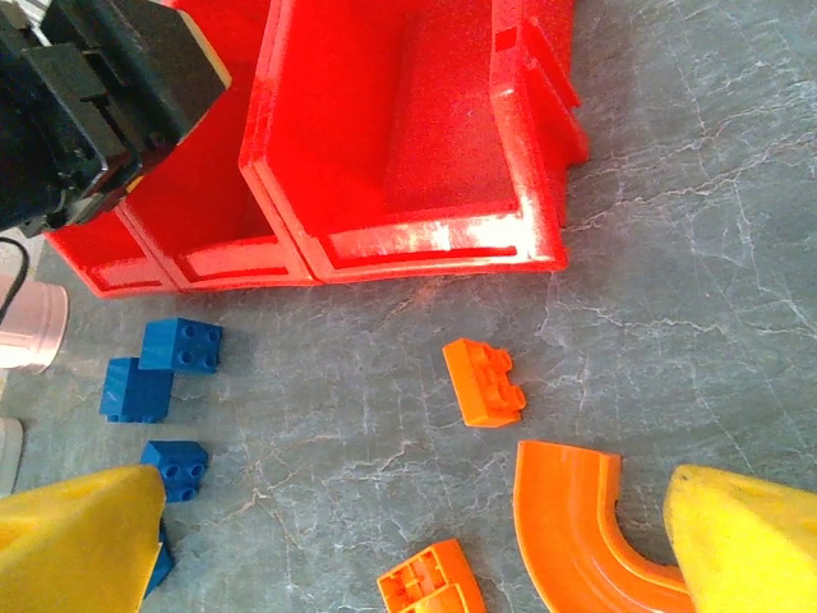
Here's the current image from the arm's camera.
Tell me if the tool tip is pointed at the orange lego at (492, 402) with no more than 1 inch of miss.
no

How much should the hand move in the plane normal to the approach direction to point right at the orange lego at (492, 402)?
In the end effector's frame, pointing the fingers straight at the orange lego at (492, 402) calls for a shift of 2.8 centimetres right and 4.0 centimetres down.

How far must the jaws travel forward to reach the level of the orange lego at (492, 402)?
About 7.8 centimetres along the axis.

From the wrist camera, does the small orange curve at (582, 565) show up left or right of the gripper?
Should be right.

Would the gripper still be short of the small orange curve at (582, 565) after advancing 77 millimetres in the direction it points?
no

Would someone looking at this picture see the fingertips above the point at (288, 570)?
Yes.

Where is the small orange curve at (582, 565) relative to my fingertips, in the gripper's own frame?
Move the gripper 5.6 centimetres right, 7.8 centimetres down and 4.1 centimetres forward.

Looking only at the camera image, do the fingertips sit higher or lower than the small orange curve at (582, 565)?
In the camera image, the fingertips appear higher than the small orange curve at (582, 565).

